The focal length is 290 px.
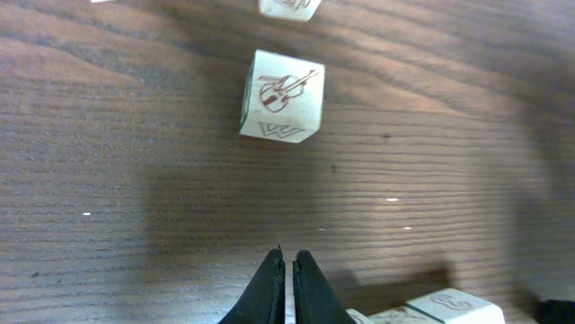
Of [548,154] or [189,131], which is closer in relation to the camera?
[189,131]

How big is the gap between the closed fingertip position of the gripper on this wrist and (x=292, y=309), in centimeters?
5.3

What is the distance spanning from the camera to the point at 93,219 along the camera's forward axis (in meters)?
0.120

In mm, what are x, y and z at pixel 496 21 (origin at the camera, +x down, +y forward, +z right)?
(-100, 205, 147)

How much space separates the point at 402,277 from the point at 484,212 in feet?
0.229

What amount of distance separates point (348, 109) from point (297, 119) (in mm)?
52

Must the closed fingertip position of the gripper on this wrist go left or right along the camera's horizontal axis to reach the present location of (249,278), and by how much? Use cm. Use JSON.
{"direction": "left", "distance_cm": 1.8}

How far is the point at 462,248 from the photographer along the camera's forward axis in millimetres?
169

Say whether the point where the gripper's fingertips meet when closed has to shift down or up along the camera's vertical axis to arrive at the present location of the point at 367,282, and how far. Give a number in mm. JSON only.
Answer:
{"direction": "down", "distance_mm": 28}

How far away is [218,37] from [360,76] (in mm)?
80

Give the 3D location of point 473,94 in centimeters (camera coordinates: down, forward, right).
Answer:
(-4.4, 18.9, 12.0)

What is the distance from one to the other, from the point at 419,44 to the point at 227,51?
0.119 m

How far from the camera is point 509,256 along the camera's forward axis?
0.178 meters

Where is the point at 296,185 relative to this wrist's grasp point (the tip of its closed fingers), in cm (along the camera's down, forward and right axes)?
(-2.2, 5.1, 0.4)

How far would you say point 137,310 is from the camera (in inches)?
4.71

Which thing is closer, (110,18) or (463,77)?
(110,18)

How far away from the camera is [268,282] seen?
0.071 m

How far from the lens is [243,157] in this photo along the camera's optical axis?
141 mm

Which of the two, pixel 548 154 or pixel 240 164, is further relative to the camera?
pixel 548 154

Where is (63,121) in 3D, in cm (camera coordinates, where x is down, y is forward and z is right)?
(-1.7, 12.2, -9.6)

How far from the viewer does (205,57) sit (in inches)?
5.62

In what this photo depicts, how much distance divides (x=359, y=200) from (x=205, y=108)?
0.091 metres

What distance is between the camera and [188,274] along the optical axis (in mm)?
127

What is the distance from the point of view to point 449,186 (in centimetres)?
17.3

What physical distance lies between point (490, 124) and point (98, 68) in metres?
0.225
